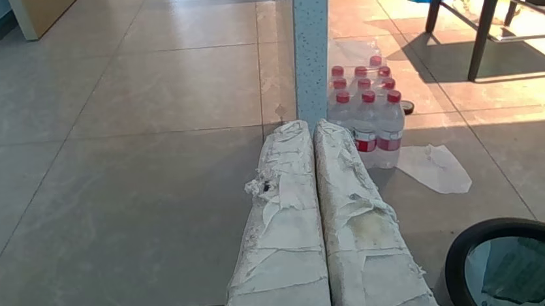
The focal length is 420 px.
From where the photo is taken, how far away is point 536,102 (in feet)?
4.608

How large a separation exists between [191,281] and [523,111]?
1.184 m

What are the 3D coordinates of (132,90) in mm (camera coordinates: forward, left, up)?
(1573, 525, 233)

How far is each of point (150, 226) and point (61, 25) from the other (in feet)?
5.332

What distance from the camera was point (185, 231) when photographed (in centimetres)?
100.1

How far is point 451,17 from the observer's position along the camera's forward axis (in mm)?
2034

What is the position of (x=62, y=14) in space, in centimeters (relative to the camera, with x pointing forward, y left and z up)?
(229.5, 114.5, 75.5)

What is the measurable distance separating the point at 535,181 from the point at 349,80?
1.837ft

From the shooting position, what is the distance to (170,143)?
1291 mm

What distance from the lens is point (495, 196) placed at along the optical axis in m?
1.059

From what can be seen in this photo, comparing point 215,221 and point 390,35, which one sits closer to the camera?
point 215,221

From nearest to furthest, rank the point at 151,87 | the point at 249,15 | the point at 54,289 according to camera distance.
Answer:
the point at 54,289
the point at 151,87
the point at 249,15

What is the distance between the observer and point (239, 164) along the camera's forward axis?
3.902ft

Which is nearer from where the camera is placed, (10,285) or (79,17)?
(10,285)

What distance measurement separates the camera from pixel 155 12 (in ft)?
7.376

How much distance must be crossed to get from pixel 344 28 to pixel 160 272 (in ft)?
4.772

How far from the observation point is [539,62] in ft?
5.332

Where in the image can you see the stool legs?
(493, 2)
